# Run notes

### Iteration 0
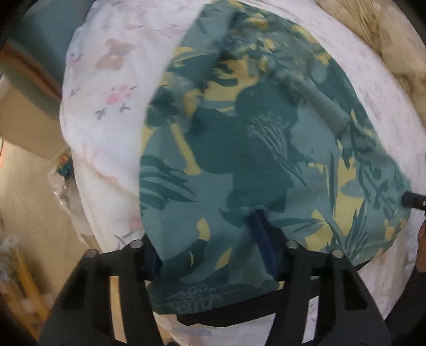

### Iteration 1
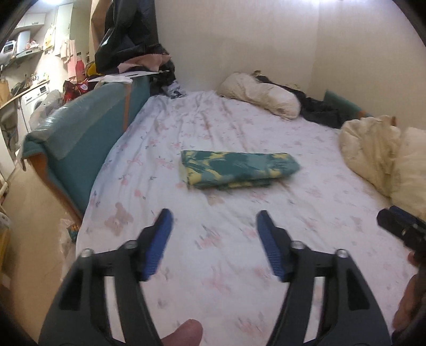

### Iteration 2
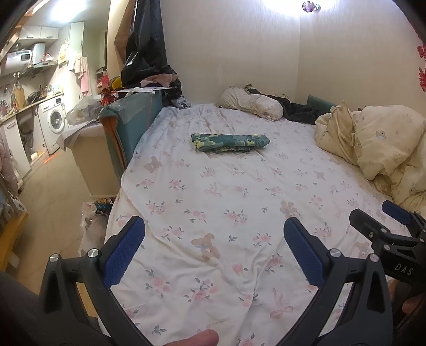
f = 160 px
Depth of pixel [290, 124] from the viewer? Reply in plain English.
The z-distance from the camera to pixel [290, 124] is 106.9 centimetres.
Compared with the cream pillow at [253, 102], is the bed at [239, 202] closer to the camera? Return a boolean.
true
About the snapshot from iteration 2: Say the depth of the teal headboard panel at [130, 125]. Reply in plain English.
The range from the camera to the teal headboard panel at [130, 125] is 47.9 centimetres.
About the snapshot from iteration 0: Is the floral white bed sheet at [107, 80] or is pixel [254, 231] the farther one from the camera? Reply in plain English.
Comparing pixel [254, 231] and the floral white bed sheet at [107, 80], the more distant object is the floral white bed sheet at [107, 80].
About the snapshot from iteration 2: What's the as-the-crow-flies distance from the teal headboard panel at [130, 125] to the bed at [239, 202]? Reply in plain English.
As the crow flies, the teal headboard panel at [130, 125] to the bed at [239, 202] is 41.6 centimetres.
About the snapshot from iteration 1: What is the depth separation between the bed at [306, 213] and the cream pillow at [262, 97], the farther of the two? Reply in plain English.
Compared with the bed at [306, 213], the cream pillow at [262, 97] is farther from the lens by 57.5 centimetres.
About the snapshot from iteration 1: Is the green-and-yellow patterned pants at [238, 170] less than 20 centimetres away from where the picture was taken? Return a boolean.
false
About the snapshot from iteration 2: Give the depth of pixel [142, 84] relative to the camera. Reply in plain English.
The camera is separated from pixel [142, 84] by 84.4 centimetres.
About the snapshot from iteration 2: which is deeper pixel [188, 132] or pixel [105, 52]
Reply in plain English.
As for pixel [188, 132] and pixel [105, 52], the farther away is pixel [105, 52].
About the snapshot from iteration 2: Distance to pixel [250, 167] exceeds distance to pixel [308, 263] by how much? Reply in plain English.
The distance from the camera to pixel [250, 167] exceeds that to pixel [308, 263] by 48.1 centimetres.
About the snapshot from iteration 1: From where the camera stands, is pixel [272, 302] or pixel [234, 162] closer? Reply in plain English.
Depth-wise, of pixel [272, 302] and pixel [234, 162], the nearer is pixel [272, 302].
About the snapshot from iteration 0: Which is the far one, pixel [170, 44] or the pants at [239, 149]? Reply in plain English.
Of pixel [170, 44] and the pants at [239, 149], the more remote from the camera is pixel [170, 44].
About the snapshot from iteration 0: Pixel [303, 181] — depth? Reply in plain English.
From the lens, pixel [303, 181] is about 12.4 centimetres away.
